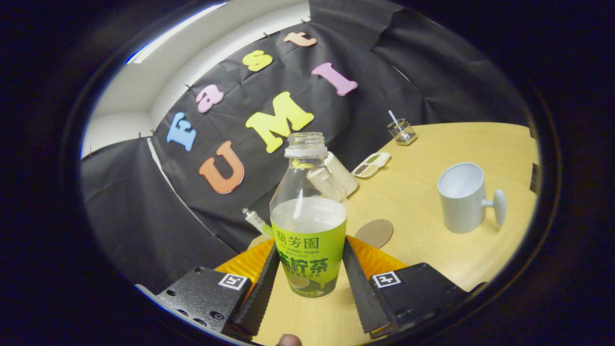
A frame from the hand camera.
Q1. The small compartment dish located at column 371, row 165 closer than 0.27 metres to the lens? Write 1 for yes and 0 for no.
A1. 0

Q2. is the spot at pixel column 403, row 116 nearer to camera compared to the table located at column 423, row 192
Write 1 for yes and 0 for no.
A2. 0

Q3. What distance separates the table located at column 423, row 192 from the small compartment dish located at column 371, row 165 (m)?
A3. About 0.358 metres, straight-line.

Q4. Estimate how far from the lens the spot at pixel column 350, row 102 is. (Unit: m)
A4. The depth is 0.768 metres.

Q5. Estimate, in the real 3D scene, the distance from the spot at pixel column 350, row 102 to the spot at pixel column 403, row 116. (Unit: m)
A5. 0.352 metres

